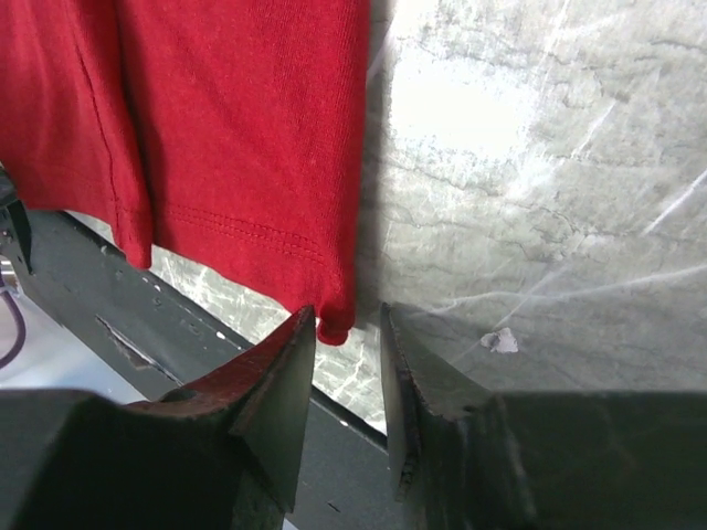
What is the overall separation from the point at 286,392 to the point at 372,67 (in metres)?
0.086

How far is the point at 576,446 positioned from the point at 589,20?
0.290ft

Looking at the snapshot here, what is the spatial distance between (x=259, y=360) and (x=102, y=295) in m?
0.246

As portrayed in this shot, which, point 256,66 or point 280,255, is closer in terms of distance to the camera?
point 256,66

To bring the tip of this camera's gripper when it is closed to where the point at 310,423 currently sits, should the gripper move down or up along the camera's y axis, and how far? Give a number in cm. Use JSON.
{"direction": "down", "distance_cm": 5.8}

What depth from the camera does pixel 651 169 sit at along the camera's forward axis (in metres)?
0.090

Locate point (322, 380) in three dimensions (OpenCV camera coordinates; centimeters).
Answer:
(-1.8, 5.1, 18.9)

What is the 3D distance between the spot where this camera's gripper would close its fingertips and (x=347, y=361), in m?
0.032

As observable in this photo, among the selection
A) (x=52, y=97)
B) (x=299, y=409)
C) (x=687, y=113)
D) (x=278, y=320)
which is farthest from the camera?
(x=52, y=97)

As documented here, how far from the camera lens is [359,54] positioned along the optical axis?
0.114 metres

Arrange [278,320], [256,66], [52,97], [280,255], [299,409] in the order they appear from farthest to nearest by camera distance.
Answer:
[52,97], [278,320], [280,255], [256,66], [299,409]

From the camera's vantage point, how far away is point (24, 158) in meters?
0.259

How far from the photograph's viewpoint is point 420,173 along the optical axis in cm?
12.2

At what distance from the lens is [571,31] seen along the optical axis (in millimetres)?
89

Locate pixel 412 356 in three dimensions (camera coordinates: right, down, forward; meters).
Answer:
(0.011, 0.021, 0.098)

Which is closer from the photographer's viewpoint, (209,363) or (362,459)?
(362,459)

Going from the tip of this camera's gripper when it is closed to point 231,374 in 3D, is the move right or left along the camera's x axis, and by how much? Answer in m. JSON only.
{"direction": "left", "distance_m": 0.021}

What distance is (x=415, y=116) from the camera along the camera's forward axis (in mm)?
115

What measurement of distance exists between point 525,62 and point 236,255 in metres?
0.129

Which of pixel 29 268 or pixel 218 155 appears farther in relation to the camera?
pixel 29 268

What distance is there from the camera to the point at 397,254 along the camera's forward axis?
138 mm

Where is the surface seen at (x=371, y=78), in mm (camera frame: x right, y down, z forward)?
(3, -50, 118)

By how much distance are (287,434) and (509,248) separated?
0.237 feet

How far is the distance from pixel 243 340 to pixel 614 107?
182 mm

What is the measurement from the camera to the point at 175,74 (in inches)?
6.35

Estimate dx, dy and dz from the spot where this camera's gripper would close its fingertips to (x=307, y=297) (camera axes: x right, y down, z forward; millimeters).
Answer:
(-15, -5, 14)

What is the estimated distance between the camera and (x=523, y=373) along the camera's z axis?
5.09 inches
